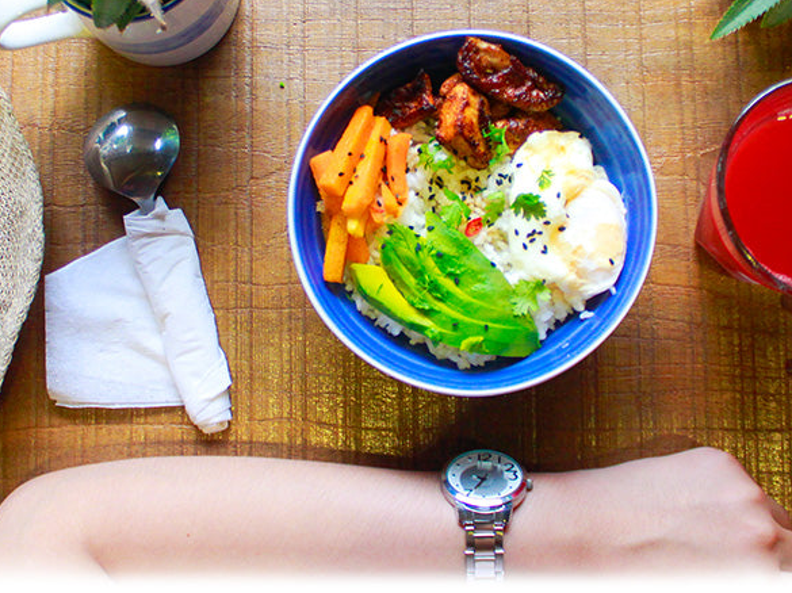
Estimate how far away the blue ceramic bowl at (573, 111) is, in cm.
51.6
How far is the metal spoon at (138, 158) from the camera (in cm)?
56.5
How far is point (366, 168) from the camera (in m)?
0.514
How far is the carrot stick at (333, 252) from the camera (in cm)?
52.2
